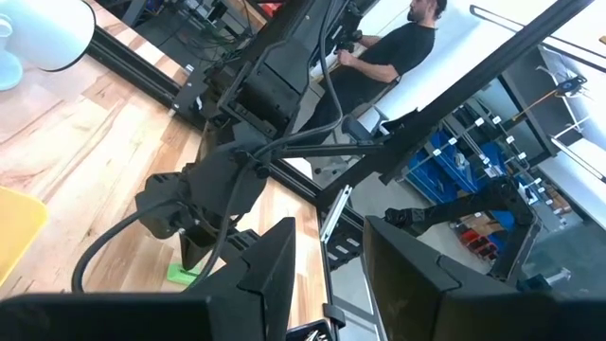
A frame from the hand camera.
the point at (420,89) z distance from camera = 390.9 centimeters.
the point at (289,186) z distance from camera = 77.0 centimeters.
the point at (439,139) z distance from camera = 484.5 centimeters.
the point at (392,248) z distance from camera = 8.0 centimeters.
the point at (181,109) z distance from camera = 61.7 centimeters.
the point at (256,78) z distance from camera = 31.7 centimeters.
